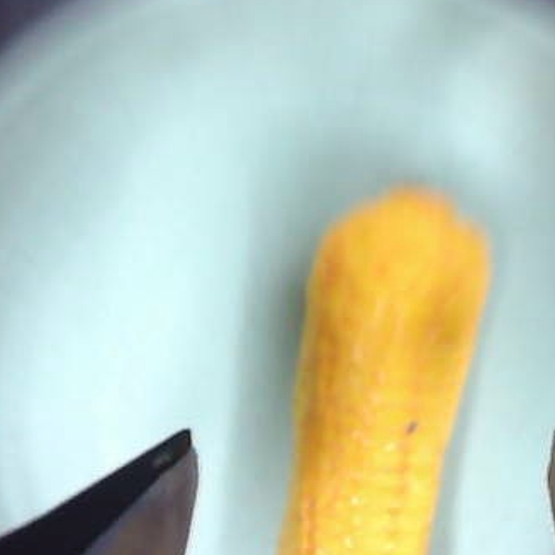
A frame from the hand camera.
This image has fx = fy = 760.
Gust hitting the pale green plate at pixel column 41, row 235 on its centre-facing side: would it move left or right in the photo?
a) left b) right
a
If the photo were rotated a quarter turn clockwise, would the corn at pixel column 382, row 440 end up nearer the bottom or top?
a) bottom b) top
a
